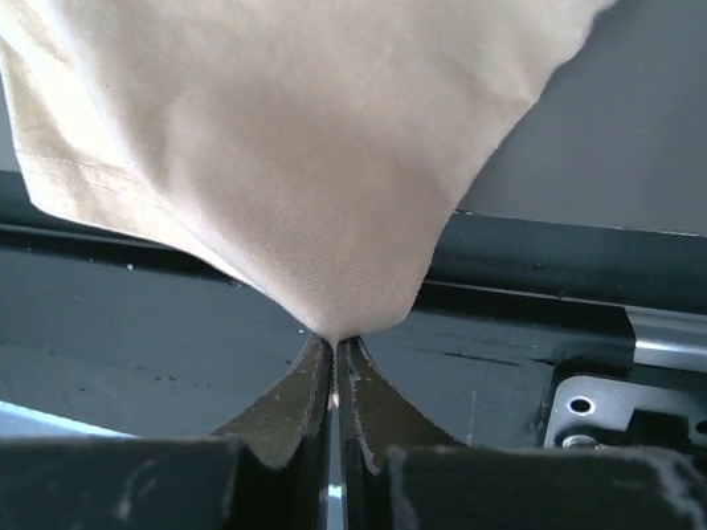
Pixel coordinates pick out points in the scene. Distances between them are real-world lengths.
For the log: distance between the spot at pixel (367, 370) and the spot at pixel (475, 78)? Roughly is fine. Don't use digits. Three inches
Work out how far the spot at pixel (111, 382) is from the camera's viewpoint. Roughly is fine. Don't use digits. Eleven inches
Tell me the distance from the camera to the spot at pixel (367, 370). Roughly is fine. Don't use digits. Four inches
